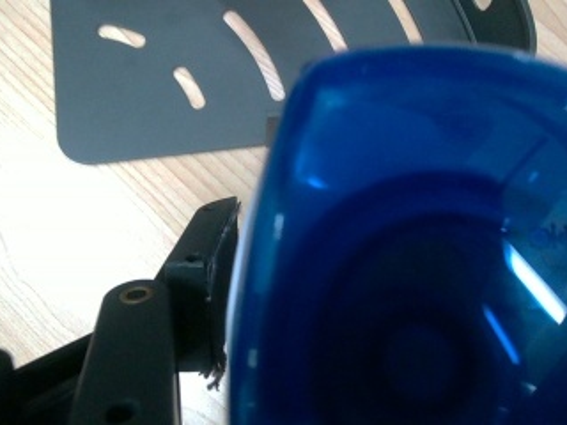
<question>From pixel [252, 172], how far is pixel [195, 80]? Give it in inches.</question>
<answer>2.2 inches</answer>
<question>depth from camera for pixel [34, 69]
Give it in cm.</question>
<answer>That's 19.2 centimeters.</answer>
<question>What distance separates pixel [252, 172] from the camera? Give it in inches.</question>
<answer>Around 7.6 inches.</answer>
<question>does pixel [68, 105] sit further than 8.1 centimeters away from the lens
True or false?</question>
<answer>true</answer>
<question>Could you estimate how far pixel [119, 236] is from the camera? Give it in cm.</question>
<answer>I'd estimate 18.5 centimeters.</answer>
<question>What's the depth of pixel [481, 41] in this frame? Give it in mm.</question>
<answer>Its depth is about 200 millimeters.</answer>
